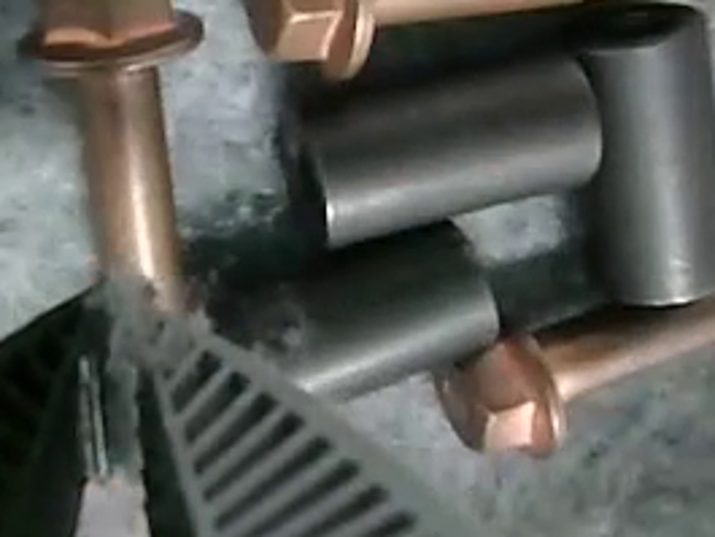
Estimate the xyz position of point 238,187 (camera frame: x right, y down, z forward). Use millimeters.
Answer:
(-14, -10, 146)

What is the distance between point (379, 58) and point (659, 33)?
0.032 meters

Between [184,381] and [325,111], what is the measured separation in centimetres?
4.1

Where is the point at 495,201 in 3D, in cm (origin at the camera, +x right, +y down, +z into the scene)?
(1.6, -0.8, 14.5)

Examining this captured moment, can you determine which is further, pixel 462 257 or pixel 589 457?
pixel 589 457

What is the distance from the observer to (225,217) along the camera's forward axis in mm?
147

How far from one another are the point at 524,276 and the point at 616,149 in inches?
0.92

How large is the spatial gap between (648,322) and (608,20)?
4.0cm

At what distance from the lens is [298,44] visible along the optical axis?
131mm

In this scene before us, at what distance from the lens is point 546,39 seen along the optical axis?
0.150 meters

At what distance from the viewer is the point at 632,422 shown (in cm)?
17.5

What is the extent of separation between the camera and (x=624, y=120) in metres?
0.146

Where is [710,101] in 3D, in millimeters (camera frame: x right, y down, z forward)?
(41, -20, 150)

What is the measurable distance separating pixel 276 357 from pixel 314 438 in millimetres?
36

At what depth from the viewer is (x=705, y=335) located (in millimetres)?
166

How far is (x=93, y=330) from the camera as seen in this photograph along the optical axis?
0.119 m

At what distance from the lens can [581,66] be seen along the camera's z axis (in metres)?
0.145

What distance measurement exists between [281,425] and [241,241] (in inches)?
1.72

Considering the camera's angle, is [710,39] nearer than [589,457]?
Yes

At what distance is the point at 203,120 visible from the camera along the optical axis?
0.465ft
